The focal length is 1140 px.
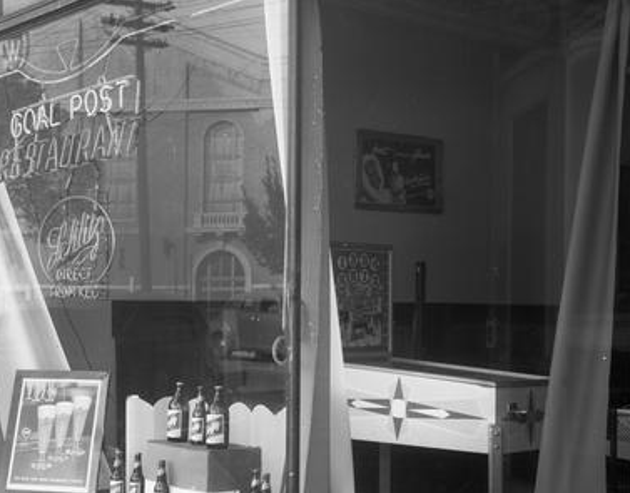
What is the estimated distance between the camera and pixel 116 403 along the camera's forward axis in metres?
5.49

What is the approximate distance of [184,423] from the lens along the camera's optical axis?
526 centimetres

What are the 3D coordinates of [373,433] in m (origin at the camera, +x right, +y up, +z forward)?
(0.26, -0.82, 5.02)

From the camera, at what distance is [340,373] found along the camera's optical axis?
4.15 meters

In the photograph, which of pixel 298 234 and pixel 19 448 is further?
pixel 19 448

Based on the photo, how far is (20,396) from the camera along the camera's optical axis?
5730mm

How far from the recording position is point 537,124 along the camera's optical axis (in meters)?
6.05

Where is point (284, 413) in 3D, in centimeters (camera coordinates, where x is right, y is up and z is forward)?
(-11, -60, 409)

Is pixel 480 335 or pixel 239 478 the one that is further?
pixel 480 335

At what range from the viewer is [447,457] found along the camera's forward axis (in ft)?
16.8

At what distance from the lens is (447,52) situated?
6377 mm

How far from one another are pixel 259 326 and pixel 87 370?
1186 millimetres

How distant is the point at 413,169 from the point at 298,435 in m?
3.00

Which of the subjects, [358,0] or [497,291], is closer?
[358,0]

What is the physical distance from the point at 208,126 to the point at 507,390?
5.88 feet

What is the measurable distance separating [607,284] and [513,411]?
74cm

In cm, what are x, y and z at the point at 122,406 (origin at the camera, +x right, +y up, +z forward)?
(-93, -77, 547)

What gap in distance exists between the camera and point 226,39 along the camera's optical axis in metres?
4.85

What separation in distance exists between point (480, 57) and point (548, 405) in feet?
7.94

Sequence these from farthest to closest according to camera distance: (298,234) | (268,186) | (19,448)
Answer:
(19,448) > (268,186) > (298,234)

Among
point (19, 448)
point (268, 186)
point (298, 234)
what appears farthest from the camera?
point (19, 448)

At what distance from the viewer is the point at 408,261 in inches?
250

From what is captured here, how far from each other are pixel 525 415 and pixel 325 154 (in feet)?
5.08
